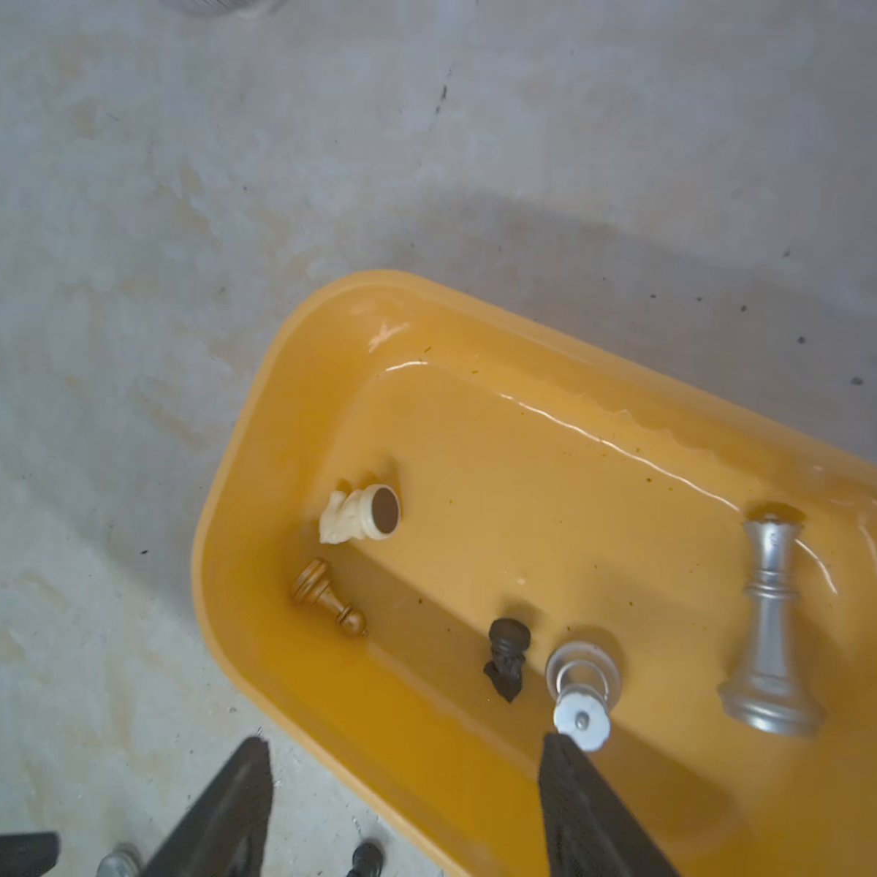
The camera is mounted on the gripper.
Q1. Cutting the photo along a vertical line between the black knight at [507, 657] and the cream knight at [358, 515], which half, left or right, would the cream knight at [358, 515] end up in?
A1. Left

Q2. Is the list [the gold pawn, the black knight at [507, 657]] already sorted by image x from smallest to largest, with x growing rightward?
A2. Yes

